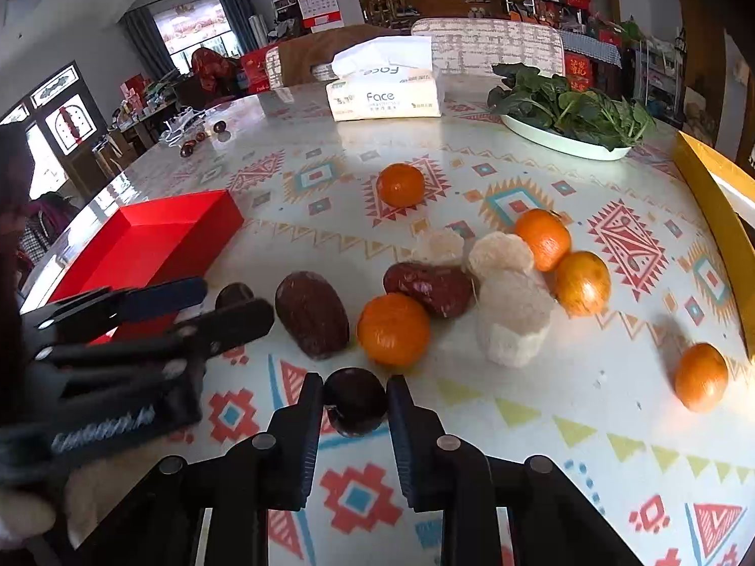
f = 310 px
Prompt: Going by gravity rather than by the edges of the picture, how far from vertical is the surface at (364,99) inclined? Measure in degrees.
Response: 4 deg

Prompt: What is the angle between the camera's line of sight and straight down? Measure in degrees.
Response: 41 deg

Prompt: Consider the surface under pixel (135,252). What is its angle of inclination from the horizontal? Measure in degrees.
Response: 0 deg

